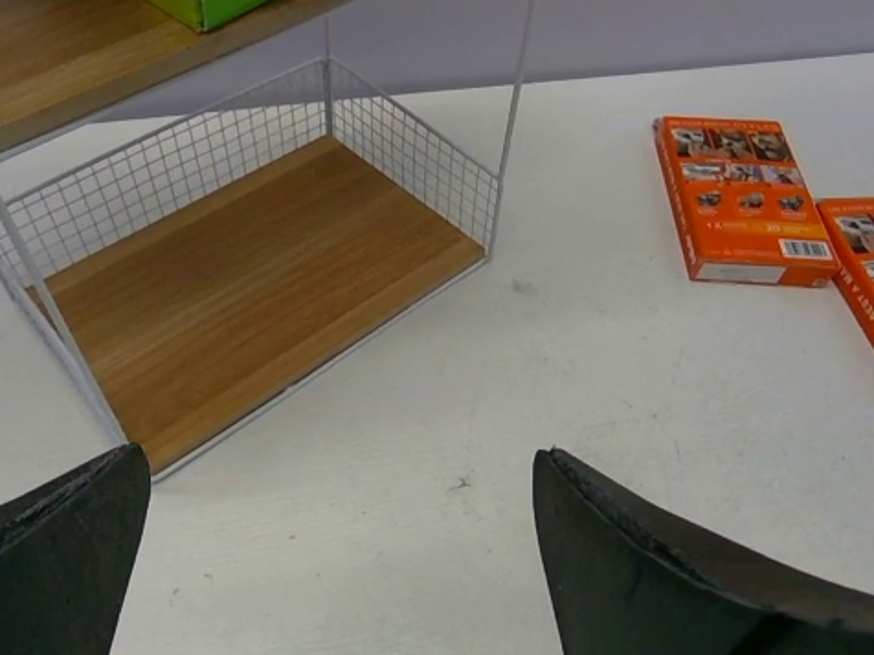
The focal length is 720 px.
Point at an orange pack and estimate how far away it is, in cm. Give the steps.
Pixel: (744, 211)
Edge pixels: (676, 218), (804, 186)
Size in the image = √((804 - 676)² + (218 - 186)²) = 132 px
Real size ≈ 10.7 cm
Distance from the camera = focal length · real size / size in the image = 720 · 10.7 / 132 = 58.4 cm
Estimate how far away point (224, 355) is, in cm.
48.3
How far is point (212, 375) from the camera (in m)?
0.473
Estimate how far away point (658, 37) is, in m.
0.670
